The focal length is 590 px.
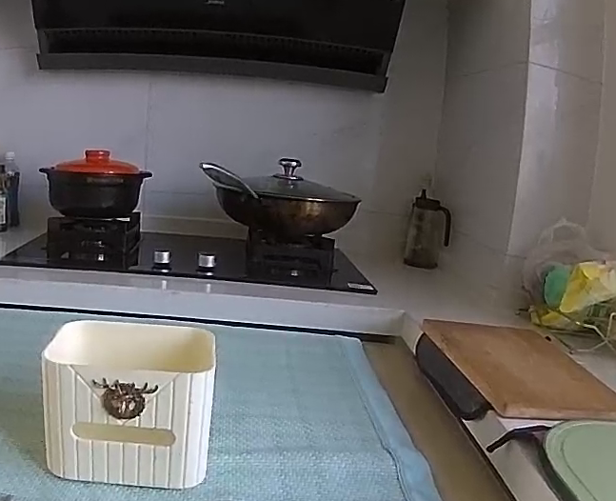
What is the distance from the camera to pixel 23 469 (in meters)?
0.497

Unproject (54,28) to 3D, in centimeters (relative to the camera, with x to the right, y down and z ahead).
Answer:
(-57.9, -56.2, 125.3)

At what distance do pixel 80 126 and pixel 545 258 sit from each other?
115.7cm

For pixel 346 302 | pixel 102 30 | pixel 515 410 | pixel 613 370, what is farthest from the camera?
pixel 102 30

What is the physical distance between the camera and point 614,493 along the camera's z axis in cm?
45.9

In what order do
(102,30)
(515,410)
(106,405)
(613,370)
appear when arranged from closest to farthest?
(106,405), (515,410), (613,370), (102,30)

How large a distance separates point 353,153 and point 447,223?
0.311 m

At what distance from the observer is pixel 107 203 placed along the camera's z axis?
118.5 centimetres

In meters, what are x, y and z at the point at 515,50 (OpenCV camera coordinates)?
(0.441, -0.422, 1.122)

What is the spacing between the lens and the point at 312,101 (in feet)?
4.953

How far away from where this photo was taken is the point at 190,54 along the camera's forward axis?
136.3cm

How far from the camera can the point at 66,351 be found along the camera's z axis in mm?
546

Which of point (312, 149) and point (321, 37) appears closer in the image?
point (321, 37)

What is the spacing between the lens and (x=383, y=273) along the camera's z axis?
1311 millimetres

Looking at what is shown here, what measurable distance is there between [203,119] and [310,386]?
35.52 inches

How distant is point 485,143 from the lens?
126.8 centimetres

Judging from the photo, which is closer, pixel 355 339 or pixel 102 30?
pixel 355 339

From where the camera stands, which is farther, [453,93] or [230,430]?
[453,93]

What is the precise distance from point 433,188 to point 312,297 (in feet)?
2.198

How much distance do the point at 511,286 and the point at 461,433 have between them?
0.499 meters

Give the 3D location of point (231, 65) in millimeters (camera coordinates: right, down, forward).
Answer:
(-171, -458, 1383)

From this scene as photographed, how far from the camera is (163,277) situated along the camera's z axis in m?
1.052

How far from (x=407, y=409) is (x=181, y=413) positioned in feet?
1.250
